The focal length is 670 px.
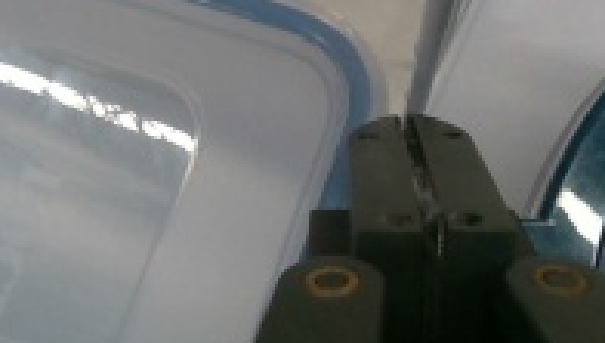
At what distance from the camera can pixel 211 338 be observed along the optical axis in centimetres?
17.1

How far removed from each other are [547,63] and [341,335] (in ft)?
0.458

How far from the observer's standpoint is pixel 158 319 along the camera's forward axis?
17.1 cm

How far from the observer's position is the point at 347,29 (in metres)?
0.171

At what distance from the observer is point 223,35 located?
0.176m

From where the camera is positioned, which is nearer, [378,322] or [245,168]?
[378,322]

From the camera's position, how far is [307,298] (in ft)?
0.230

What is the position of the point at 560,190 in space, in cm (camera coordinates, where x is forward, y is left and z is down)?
(10.5, -4.1, 0.3)

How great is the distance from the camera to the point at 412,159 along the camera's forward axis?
0.103 meters

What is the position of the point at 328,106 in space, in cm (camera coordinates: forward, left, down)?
(17.3, -0.7, -1.7)

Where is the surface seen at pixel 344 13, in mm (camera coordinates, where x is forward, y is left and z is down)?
(171, -11, -41)

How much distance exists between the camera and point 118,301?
17.1 centimetres

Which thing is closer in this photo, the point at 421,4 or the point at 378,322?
the point at 378,322

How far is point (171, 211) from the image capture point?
0.568ft

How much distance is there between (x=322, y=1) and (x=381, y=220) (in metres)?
0.104

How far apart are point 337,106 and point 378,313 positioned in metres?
0.109

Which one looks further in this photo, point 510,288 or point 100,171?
point 100,171

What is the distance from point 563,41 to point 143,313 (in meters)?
0.133

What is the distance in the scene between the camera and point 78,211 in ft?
0.571

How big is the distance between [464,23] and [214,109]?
7.3 centimetres

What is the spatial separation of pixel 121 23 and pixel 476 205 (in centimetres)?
12.5
